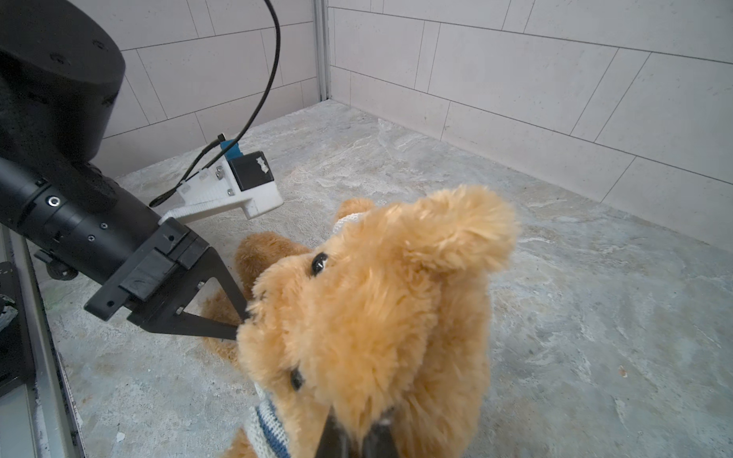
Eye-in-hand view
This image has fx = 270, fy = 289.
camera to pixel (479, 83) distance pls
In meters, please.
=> Looks like 0.571 m.
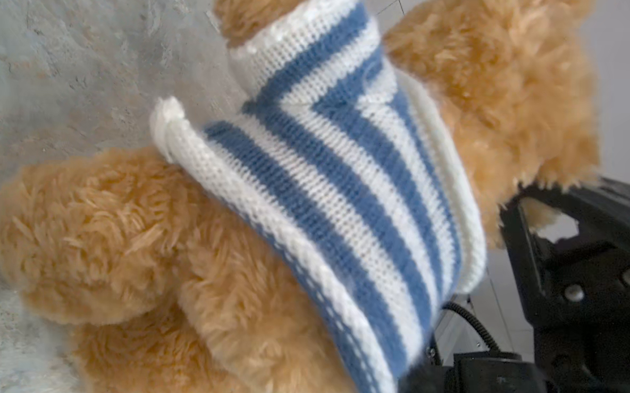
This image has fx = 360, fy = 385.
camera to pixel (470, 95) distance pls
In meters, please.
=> Looks like 0.151 m.
